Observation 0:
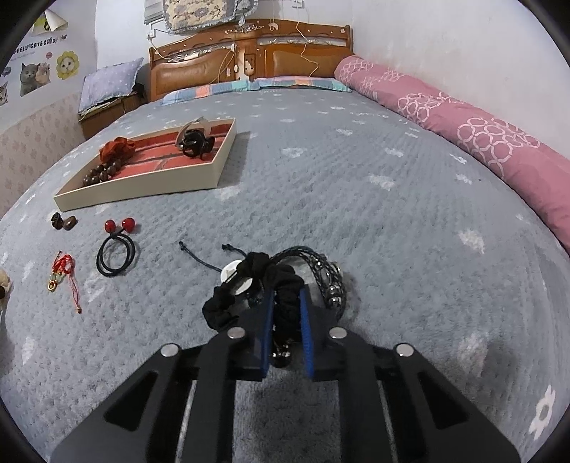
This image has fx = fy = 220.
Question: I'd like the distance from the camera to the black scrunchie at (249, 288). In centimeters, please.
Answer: 12.6

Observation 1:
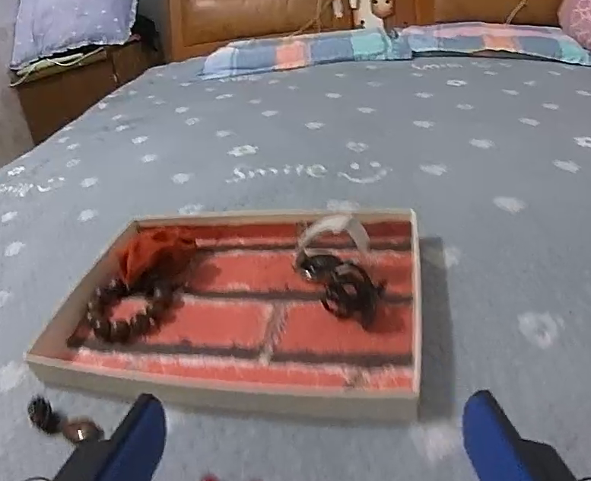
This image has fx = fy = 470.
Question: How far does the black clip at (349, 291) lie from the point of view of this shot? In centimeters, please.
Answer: 38.1

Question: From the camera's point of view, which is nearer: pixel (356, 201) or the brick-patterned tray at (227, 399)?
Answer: brick-patterned tray at (227, 399)

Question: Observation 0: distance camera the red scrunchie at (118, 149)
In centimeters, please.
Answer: 32.2

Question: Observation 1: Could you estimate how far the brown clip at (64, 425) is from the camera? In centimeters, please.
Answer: 32.8

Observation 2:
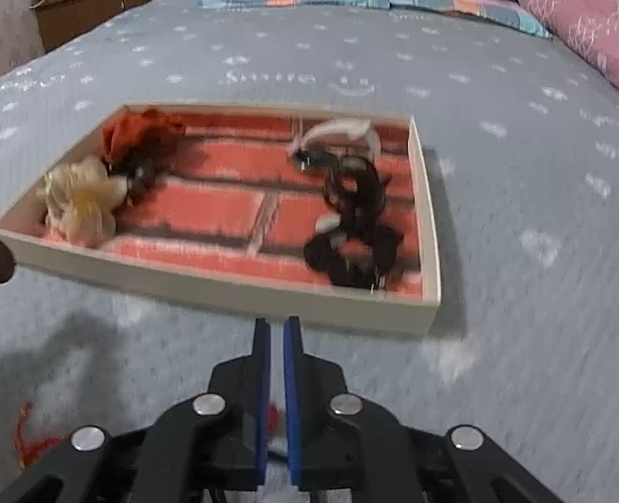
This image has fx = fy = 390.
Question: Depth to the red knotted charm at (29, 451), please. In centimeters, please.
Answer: 15.3

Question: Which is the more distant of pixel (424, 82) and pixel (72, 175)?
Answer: pixel (424, 82)

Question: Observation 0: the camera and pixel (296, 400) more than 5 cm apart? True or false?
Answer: True

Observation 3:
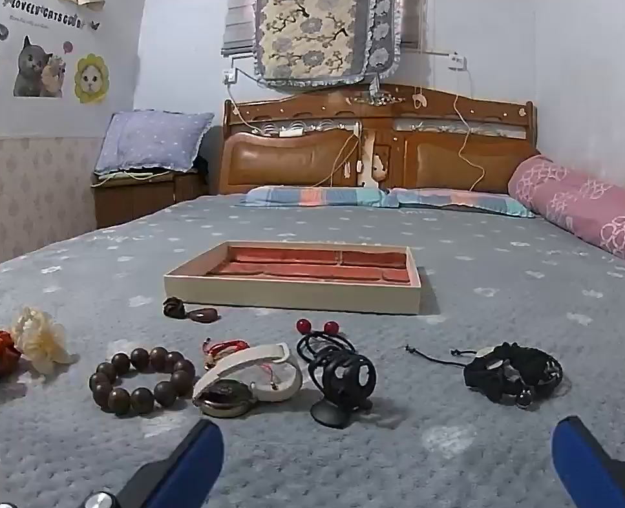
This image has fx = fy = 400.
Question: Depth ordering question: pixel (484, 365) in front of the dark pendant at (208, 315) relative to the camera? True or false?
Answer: True

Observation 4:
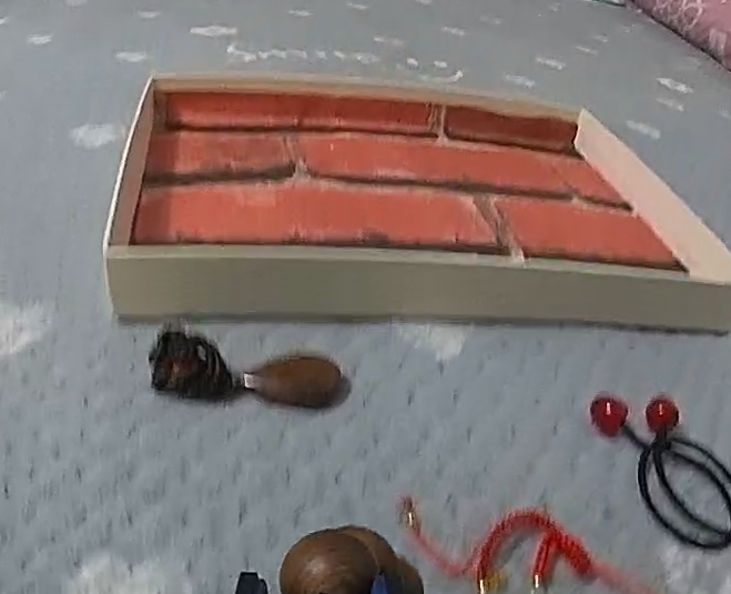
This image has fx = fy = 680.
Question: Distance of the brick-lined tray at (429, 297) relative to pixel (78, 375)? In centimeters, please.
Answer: 15.3

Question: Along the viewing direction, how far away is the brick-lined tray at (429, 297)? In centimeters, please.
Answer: 30.5

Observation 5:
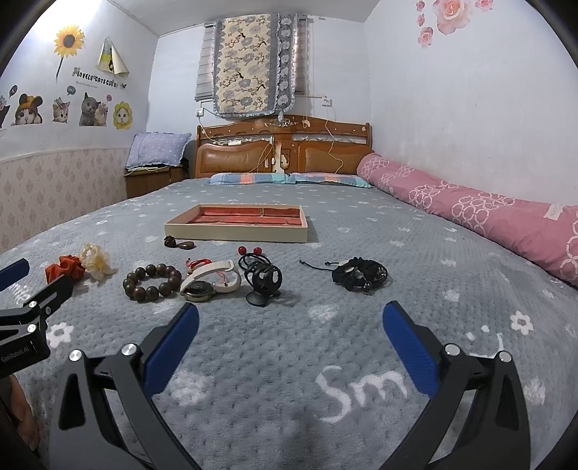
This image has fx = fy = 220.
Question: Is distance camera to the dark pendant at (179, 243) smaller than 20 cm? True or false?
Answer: False

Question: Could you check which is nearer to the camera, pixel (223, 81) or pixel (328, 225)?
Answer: pixel (328, 225)

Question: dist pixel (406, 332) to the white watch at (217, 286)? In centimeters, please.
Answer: 25.6

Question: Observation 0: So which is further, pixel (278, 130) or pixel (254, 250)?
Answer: pixel (278, 130)

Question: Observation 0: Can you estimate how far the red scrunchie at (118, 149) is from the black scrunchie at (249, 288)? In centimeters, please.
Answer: 42.4

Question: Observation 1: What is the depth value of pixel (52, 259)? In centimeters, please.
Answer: 57.4

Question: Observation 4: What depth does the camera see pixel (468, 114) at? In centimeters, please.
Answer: 51.0

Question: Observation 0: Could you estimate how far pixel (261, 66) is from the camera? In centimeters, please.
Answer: 137.5

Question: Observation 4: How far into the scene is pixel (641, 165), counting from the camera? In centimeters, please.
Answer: 44.7

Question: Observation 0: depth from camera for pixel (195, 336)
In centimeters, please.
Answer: 12.3

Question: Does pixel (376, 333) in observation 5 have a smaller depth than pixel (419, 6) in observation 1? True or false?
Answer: True

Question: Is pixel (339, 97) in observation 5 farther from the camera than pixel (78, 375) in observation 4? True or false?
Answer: True

